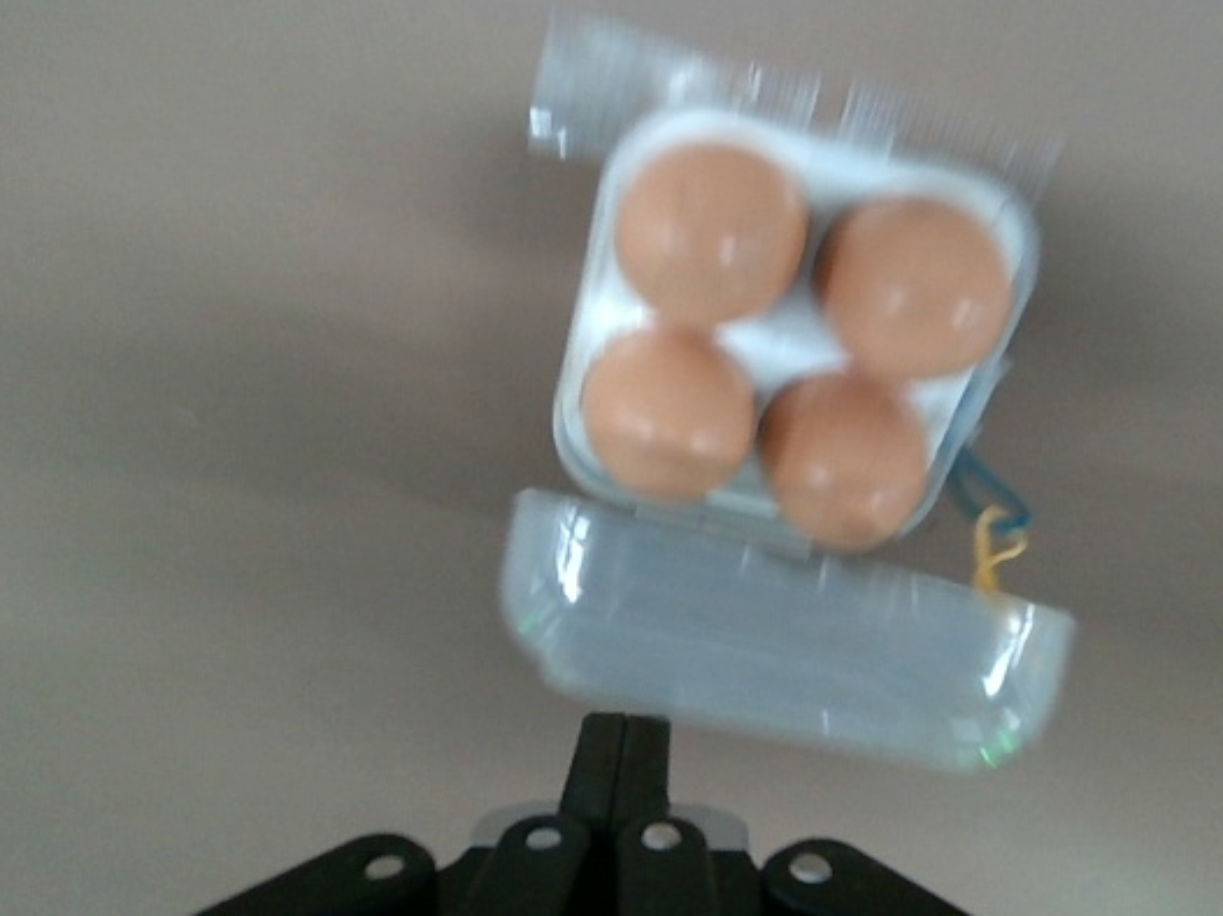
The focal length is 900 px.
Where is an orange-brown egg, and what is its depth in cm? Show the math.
Location: (712, 231)
Opposite edges: (614, 237), (805, 237)
Size in the image = 805 − 614 = 191 px
Real size ≈ 4.6 cm
Depth = focal length × real size / size in the image = 900 × 4.6 / 191 = 21.7 cm
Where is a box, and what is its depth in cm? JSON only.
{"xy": [605, 266], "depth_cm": 22.7}
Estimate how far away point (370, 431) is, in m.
0.270
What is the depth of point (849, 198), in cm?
22.9
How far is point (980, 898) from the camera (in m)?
0.371
